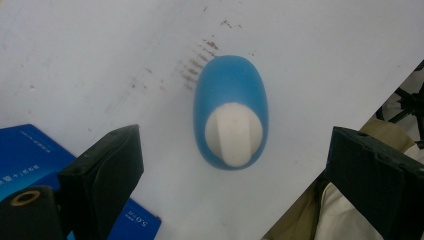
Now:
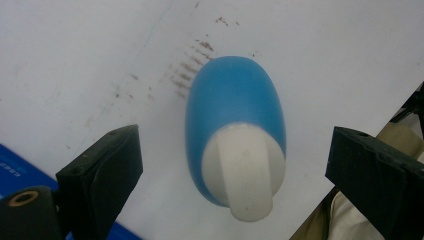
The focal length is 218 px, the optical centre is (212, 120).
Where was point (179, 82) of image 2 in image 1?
[187, 76]
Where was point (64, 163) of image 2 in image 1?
[85, 144]
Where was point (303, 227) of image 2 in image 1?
[296, 213]
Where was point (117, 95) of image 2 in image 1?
[133, 86]
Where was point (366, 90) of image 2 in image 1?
[352, 88]
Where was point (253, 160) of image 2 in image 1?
[239, 125]
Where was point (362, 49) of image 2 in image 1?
[349, 51]
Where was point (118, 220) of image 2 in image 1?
[130, 195]
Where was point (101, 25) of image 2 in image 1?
[121, 24]
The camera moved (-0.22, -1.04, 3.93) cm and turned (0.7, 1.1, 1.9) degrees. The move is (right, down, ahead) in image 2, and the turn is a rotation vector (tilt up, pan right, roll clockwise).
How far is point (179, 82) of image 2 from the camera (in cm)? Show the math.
Match in image 1: (187, 76)
Lens distortion: small
Corrected for the turn = (187, 76) rotated by (-0.7, -1.1, -1.9) degrees = (181, 80)
Parallax in x = 181 - 179 = 2 px, too small to triangulate
Depth ≈ 26.6 cm
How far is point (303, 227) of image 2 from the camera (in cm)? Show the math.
Match in image 1: (296, 213)
Lens distortion: small
Corrected for the turn = (296, 213) rotated by (-0.7, -1.1, -1.9) degrees = (295, 213)
Parallax in y = 213 - 227 = -14 px
Pixels from centre = 213 - 120 = 93 px
Depth = (focal length · move down - pixels from centre · move ahead) / parallax = (218 · (-1.04) - 93 · 3.93) / (-14) = (-226.72 - 365.49) / (-14) = -592.21 / (-14) = 42.3 cm
